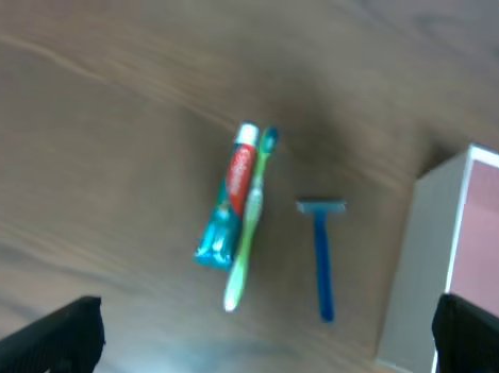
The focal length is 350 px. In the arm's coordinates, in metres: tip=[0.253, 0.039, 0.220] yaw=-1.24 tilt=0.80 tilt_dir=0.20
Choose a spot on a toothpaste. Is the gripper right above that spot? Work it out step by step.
Toothpaste: at (215, 250)
Spot straight below the gripper: (226, 311)
Offset right in the image: about -0.013 m
Offset up in the image: about 0.054 m
Image right, in the arm's axes = (cos(yaw), sin(yaw)) = (cos(-1.24), sin(-1.24)) = (0.325, -0.946)
Image up, in the arm's axes = (-sin(yaw), cos(yaw)) = (0.946, 0.325)
Move = offset right * image right + offset up * image up = -0.013 * (0.325, -0.946) + 0.054 * (0.946, 0.325) = (0.047, 0.030) m
Goal = tip + move = (0.253, 0.039) + (0.047, 0.030) = (0.300, 0.069) m
Length of the move = sqrt(0.047^2 + 0.030^2) = 0.056 m
Lined up (within 0.02 m)? 0.056 >= 0.02, so no
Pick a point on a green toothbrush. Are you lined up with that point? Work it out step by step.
Green toothbrush: at (270, 137)
Spot straight below the gripper: (226, 311)
Offset right in the image: about 0.039 m
Offset up in the image: about 0.176 m
Image right, in the arm's axes = (cos(yaw), sin(yaw)) = (cos(-1.24), sin(-1.24)) = (0.325, -0.946)
Image up, in the arm's axes = (-sin(yaw), cos(yaw)) = (0.946, 0.325)
Move = offset right * image right + offset up * image up = 0.039 * (0.325, -0.946) + 0.176 * (0.946, 0.325) = (0.179, 0.020) m
Goal = tip + move = (0.253, 0.039) + (0.179, 0.020) = (0.432, 0.059) m
Length of the move = sqrt(0.179^2 + 0.020^2) = 0.180 m
Lined up (within 0.02 m)? 0.180 >= 0.02, so no
